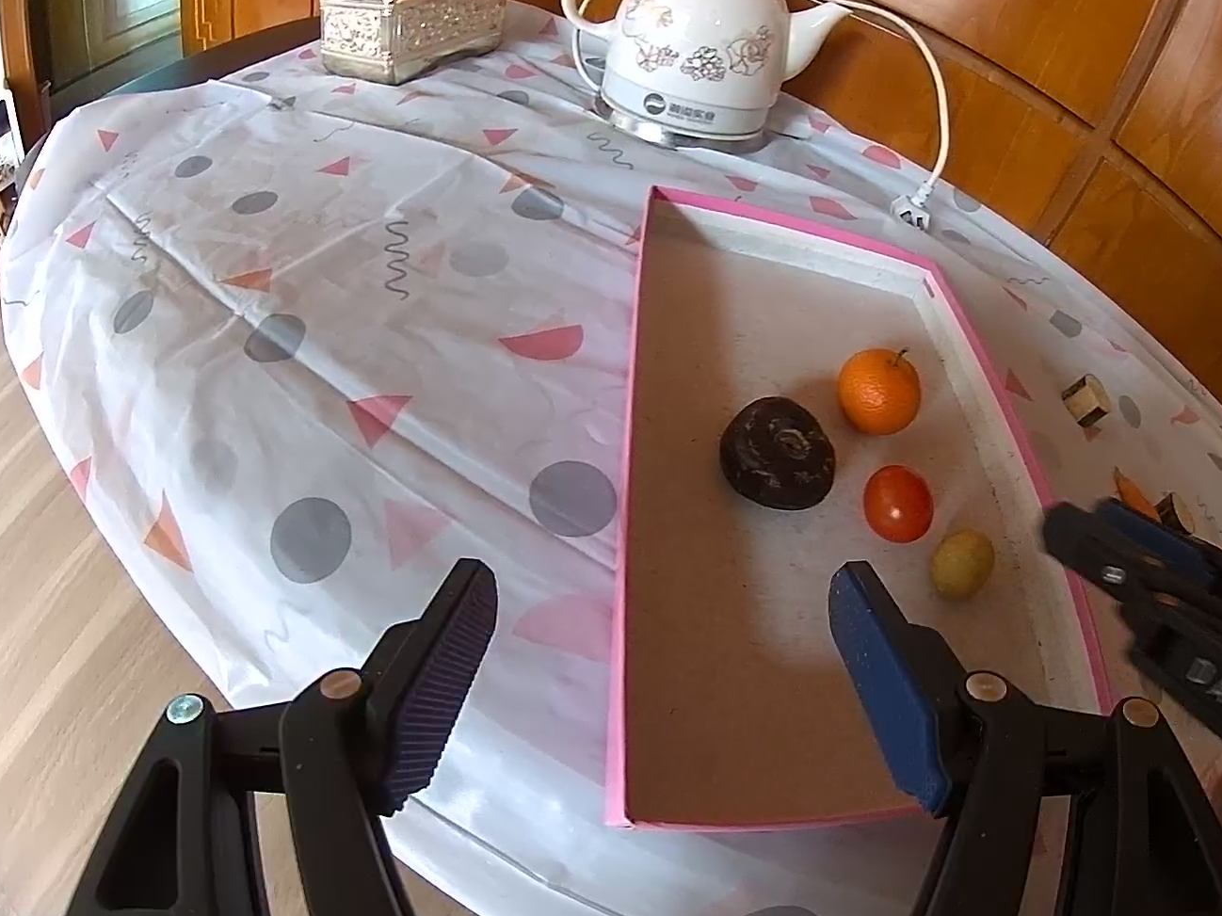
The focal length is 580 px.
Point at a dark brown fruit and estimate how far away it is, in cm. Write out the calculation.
Position in the image: (777, 452)
Edges: (719, 453), (834, 453)
Apparent span = 834 - 719 = 115 px
Real span ≈ 4.3 cm
Distance from the camera = focal length * real span / apparent span = 580 * 4.3 / 115 = 21.7 cm
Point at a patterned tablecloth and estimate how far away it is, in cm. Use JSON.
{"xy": [337, 285], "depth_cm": 24.2}
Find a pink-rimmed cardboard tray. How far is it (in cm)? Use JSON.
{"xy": [634, 417], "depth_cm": 19.2}
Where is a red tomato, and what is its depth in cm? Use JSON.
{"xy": [897, 504], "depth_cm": 20.4}
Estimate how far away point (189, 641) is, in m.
0.149
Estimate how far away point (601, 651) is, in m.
0.167
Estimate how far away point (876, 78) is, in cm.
45.8
